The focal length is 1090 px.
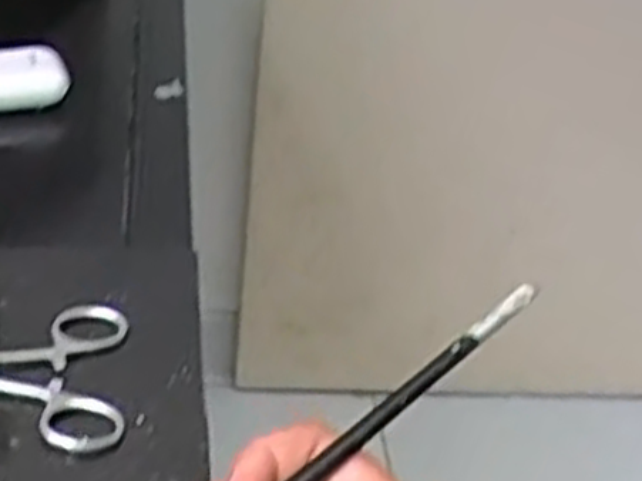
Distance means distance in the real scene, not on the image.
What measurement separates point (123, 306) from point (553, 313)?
1144 mm

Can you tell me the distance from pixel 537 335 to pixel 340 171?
0.418 m

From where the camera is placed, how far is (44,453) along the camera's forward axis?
1.201ft

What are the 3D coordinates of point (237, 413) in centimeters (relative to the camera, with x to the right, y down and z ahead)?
(-11.7, 24.0, 151.5)

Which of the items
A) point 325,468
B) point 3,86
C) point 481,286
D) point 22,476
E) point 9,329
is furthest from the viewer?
point 481,286

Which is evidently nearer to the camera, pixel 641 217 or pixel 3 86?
pixel 3 86

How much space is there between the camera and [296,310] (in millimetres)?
1477

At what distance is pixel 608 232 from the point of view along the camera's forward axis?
4.435 ft

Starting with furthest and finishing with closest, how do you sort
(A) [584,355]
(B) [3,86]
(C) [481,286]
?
(A) [584,355] → (C) [481,286] → (B) [3,86]

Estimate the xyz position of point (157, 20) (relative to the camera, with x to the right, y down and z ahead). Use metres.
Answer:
(-0.108, -0.146, 0.710)

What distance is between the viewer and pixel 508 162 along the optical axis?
120.5cm

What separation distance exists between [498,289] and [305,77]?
0.383 m

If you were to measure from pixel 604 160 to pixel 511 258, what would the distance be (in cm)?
23.2

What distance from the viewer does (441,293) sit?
4.704 ft

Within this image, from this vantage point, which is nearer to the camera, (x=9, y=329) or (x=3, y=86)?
(x=9, y=329)

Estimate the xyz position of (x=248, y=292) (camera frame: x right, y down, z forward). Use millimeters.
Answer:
(-97, 70, 1459)

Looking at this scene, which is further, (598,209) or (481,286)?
(481,286)

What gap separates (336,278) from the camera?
56.86 inches

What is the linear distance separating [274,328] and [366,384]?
0.150 m

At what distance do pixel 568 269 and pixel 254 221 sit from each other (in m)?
0.404

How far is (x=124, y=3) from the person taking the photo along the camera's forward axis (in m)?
0.748

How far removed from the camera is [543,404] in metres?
1.639

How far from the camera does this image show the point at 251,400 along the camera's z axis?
4.968 ft
